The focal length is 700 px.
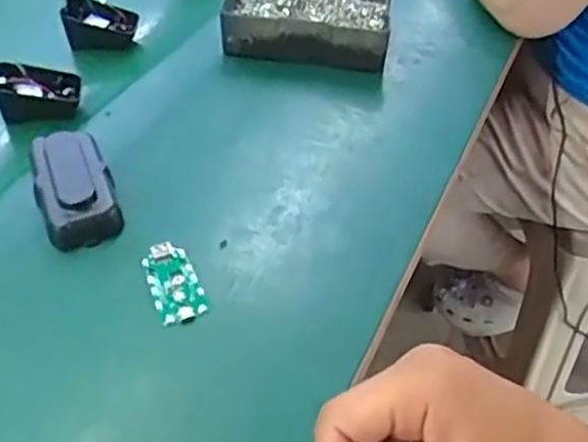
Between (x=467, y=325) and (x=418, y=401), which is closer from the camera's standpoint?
(x=418, y=401)

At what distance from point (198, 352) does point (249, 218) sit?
0.116 meters

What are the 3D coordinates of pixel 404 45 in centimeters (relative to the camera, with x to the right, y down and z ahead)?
(11.5, -18.3, 71.2)

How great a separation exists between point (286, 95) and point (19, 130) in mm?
230

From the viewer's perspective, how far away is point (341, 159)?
58.3cm

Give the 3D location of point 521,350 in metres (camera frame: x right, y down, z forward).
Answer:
(0.381, 0.216, 1.152)

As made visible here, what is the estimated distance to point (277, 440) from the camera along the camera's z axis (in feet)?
1.382

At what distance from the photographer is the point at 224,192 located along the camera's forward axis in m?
0.534

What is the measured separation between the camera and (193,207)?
1.704 feet

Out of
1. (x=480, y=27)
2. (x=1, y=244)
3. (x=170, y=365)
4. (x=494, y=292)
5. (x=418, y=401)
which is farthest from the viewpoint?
(x=494, y=292)

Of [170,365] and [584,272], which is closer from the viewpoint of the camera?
[170,365]

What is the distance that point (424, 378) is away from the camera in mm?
239

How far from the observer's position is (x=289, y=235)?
51.4 centimetres

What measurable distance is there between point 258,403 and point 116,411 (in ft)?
0.272

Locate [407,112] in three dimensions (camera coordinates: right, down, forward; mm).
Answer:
(106, -101, 639)

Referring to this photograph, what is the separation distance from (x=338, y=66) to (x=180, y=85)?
0.151 meters

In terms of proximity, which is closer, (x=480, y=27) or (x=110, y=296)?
(x=110, y=296)

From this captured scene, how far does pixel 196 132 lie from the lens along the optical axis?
57.3cm

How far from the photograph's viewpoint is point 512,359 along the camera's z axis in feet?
3.726

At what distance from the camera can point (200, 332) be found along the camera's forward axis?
0.453m

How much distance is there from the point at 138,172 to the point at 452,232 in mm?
556

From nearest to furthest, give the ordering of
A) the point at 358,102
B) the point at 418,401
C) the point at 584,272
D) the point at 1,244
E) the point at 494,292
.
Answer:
the point at 418,401
the point at 1,244
the point at 358,102
the point at 584,272
the point at 494,292

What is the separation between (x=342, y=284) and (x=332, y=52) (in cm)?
25.8
